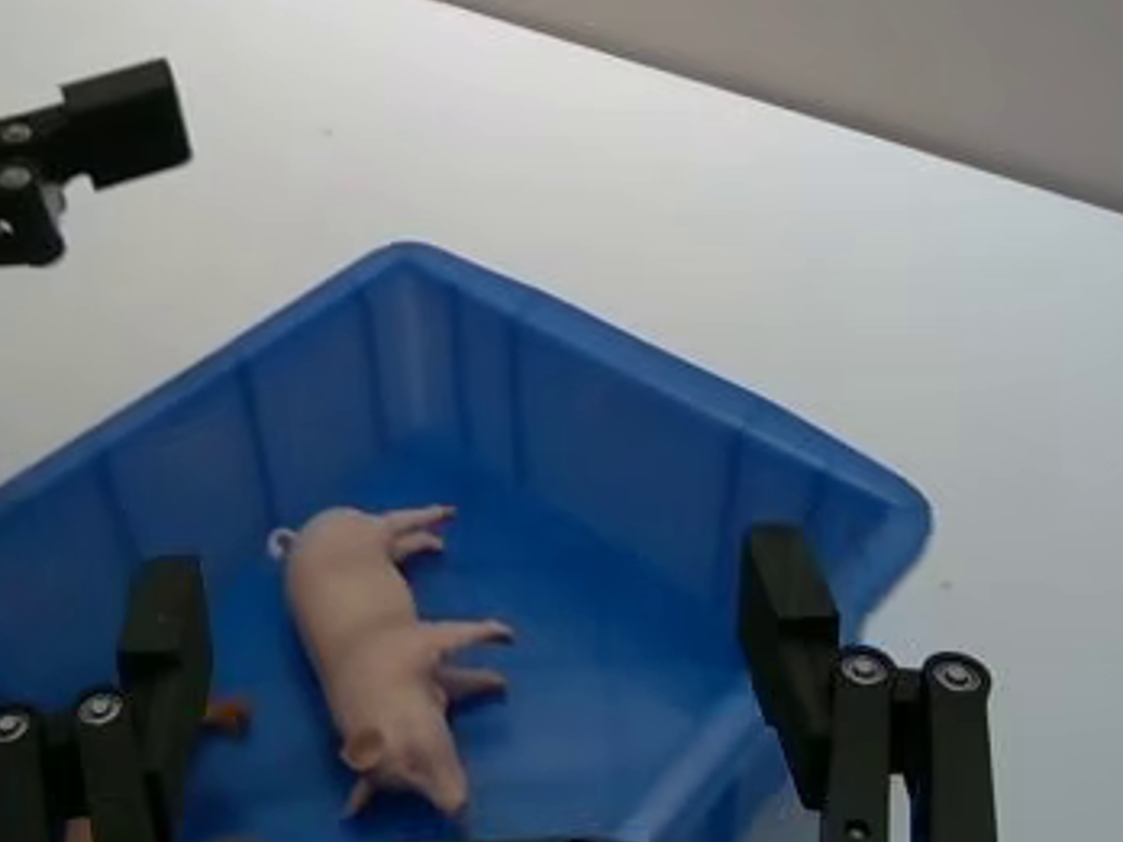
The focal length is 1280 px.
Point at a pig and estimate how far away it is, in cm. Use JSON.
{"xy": [382, 662], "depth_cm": 31.1}
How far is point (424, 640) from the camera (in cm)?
31.7
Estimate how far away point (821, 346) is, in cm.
44.7
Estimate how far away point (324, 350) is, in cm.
37.2
